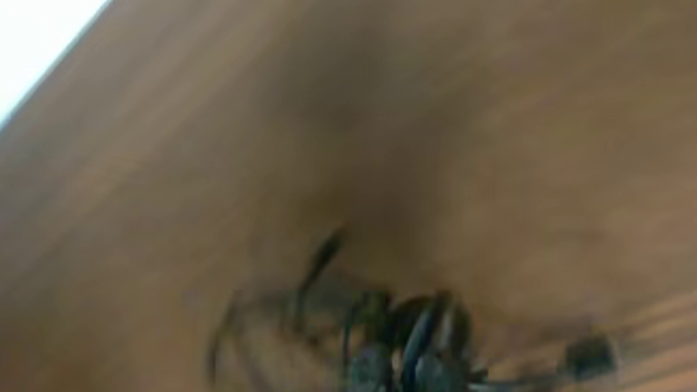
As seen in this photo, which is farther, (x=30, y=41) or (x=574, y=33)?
(x=30, y=41)

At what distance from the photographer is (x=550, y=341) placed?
12.16 inches

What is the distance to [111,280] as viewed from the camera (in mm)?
544

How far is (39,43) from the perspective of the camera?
0.603 metres

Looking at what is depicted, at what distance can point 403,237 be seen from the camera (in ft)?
1.197

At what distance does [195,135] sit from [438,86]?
20.2 cm

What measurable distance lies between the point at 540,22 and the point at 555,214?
91 mm

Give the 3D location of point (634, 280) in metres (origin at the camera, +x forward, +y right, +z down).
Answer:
(0.285, 0.120, 0.035)

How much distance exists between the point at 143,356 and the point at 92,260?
98 millimetres

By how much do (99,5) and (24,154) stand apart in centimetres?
16.3

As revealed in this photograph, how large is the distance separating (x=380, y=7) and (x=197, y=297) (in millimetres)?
227

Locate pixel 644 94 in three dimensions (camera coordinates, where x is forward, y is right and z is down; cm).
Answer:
(28.2, 12.6, -4.3)

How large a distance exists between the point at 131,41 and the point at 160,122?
81mm

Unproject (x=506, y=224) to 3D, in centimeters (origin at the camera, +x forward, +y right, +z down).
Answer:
(32.5, 7.5, 1.3)

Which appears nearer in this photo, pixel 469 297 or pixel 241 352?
pixel 469 297

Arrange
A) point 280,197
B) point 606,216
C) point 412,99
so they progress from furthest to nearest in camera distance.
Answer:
1. point 280,197
2. point 412,99
3. point 606,216

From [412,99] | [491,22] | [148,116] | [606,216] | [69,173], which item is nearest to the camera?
[606,216]

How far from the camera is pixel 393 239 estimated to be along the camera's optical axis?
14.54 inches

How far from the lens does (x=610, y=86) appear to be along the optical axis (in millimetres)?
292

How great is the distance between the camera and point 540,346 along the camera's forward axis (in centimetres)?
31.2

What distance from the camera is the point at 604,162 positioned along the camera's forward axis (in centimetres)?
29.4

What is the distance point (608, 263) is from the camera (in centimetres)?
29.2

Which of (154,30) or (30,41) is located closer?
(154,30)
